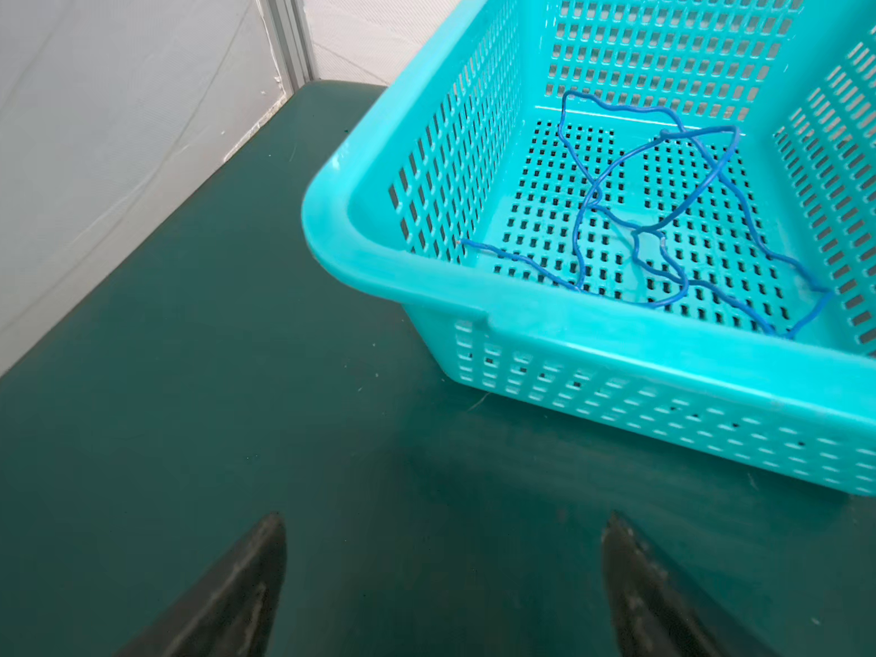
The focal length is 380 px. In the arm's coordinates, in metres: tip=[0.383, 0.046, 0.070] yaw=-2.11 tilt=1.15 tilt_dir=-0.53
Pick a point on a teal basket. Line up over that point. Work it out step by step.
Teal basket: at (848, 87)
Spot straight below the gripper: (441, 581)
Gap right in the picture ~ 0.264 m
Gap up in the picture ~ 0.241 m
Picture right, in the arm's axes = (cos(yaw), sin(yaw)) = (cos(-2.11), sin(-2.11)) = (-0.513, -0.858)
Picture up, in the arm's axes = (-sin(yaw), cos(yaw)) = (0.858, -0.513)
Move = gap right * picture right + gap up * picture up = 0.264 * (-0.513, -0.858) + 0.241 * (0.858, -0.513) = (0.071, -0.350) m
Target = tip + move = (0.383, 0.046) + (0.071, -0.350) = (0.454, -0.304) m
Length of the move = sqrt(0.071**2 + (-0.350)**2) = 0.357 m
Lined up already (within 0.02 m)? 0.357 >= 0.02, so no
